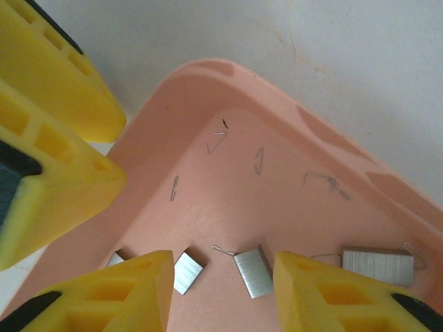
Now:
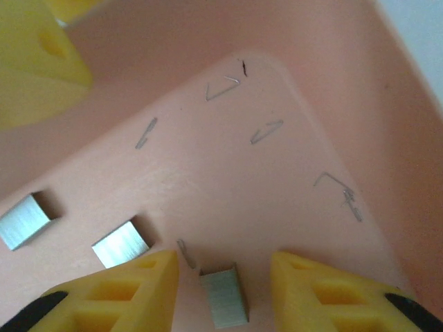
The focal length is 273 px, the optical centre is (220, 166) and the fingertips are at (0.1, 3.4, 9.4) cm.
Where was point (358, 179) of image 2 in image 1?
[331, 169]
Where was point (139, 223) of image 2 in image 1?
[191, 252]
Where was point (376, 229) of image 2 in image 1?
[364, 201]
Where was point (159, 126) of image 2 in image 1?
[181, 180]
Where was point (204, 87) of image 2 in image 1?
[203, 146]
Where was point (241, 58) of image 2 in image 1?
[220, 117]
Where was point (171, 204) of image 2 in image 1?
[208, 231]
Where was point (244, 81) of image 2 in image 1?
[228, 131]
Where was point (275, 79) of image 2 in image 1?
[247, 122]
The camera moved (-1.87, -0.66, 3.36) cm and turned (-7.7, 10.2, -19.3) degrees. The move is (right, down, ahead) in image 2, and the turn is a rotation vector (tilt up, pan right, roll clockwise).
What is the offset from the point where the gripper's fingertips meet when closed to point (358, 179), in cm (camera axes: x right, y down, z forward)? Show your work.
In image 1: (331, 169)
Lens distortion: small
With the camera's turn undone = (331, 169) rotated by (7.7, -10.2, 19.3) degrees = (278, 160)
Disparity in x = 278 − 358 = -80 px
Pixels from centre = 278 − 220 = 58 px
Depth = (focal length × move right − pixels from centre × move ahead) ÷ disparity = (273 × (-1.87) − 58 × 3.36) ÷ (-80) = (-510.51 − 194.88) ÷ (-80) = -705.39 ÷ (-80) = 8.8 cm
Right of the camera = (x − centre x) × depth ÷ focal length = (358 − 220) × 8.8 ÷ 273 = 4.4 cm
Down from the camera = (y − centre y) × depth ÷ focal length = (179 − 166) × 8.8 ÷ 273 = 0.4 cm
From the fingertips = (right, down, depth) − fingertips = (4.4, 0.4, 8.8) − (0.1, 3.4, 9.4) = (4.3, -3.0, -0.6) cm
Would closing now pinch that exact spot? no
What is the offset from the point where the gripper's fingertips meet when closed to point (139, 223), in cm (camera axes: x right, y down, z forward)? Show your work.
In image 1: (191, 252)
Lens distortion: small
With the camera's turn undone = (191, 252) rotated by (7.7, -10.2, 19.3) degrees = (121, 194)
Disparity in y = 194 − 223 = -29 px
Pixels from centre = 194 − 166 = 28 px
Depth = (focal length × move down − pixels from centre × move ahead) ÷ disparity = (273 × (-0.66) − 28 × 3.36) ÷ (-29) = (-180.18 − 94.08) ÷ (-29) = -274.26 ÷ (-29) = 9.5 cm
Right of the camera = (x − centre x) × depth ÷ focal length = (139 − 220) × 9.5 ÷ 273 = -2.8 cm
Down from the camera = (y − centre y) × depth ÷ focal length = (223 − 166) × 9.5 ÷ 273 = 2.0 cm
From the fingertips = (right, down, depth) − fingertips = (-2.8, 2.0, 9.5) − (0.1, 3.4, 9.4) = (-2.9, -1.4, 0.1) cm
Would closing now pinch that exact spot? maybe
